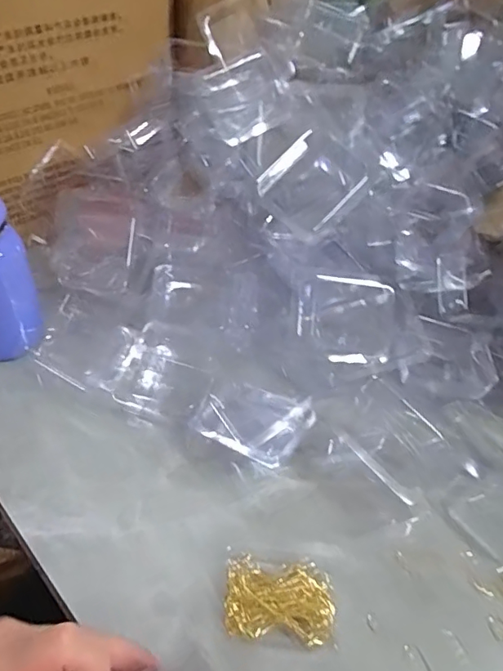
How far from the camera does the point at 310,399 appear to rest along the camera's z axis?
1.515 ft

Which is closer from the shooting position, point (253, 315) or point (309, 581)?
point (309, 581)

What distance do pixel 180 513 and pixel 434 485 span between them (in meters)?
0.211

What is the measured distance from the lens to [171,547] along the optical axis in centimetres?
36.7

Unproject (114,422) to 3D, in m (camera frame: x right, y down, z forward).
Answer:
(-0.123, 0.078, 0.434)

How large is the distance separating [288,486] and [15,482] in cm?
22.2

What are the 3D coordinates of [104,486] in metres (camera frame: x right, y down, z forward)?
(-0.120, 0.123, 0.394)

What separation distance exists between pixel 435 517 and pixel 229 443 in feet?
0.568

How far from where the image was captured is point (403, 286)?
1.600ft

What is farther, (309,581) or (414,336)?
(414,336)

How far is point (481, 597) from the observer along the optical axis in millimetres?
380

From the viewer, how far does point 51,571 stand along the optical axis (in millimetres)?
345

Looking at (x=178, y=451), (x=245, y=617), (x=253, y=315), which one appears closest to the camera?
(x=245, y=617)

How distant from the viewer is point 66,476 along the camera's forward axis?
0.396 meters

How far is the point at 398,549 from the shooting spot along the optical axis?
1.293ft

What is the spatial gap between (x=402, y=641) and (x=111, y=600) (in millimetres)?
199

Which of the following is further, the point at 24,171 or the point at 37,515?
the point at 24,171

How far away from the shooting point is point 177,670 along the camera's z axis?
0.312m

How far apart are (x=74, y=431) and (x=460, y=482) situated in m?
0.331

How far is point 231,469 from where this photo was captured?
0.417 m

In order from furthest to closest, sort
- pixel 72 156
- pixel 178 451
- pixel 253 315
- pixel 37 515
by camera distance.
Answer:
1. pixel 72 156
2. pixel 253 315
3. pixel 178 451
4. pixel 37 515

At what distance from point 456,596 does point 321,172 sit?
1.190 feet

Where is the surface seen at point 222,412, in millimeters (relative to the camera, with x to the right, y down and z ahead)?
(-28, 69, 439)
